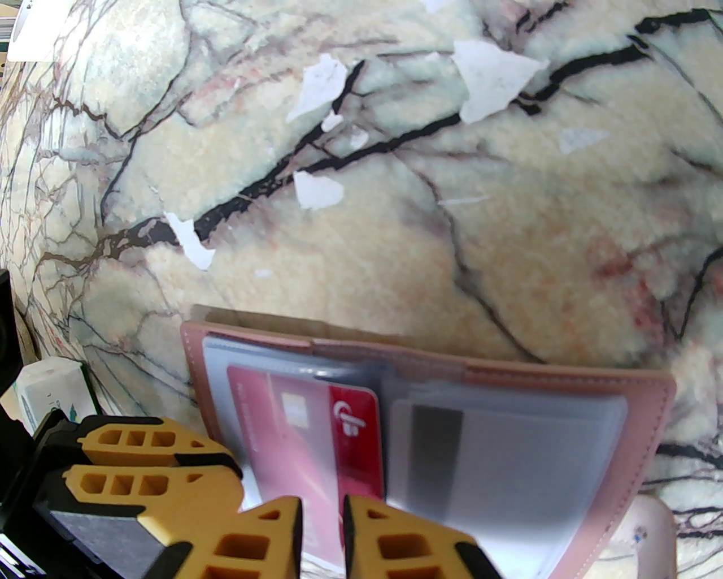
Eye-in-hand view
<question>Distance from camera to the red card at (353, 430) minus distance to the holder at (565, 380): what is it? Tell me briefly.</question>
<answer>It's 3.0 centimetres deeper.</answer>
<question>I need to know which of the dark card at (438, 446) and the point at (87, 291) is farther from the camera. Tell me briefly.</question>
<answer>The point at (87, 291) lies farther out.</answer>
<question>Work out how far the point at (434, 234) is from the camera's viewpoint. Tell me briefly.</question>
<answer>8.7 centimetres, roughly.</answer>
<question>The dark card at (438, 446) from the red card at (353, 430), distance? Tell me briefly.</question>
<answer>I'd say 2.5 centimetres.</answer>
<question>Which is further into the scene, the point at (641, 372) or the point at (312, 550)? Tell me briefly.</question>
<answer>The point at (312, 550) is more distant.</answer>
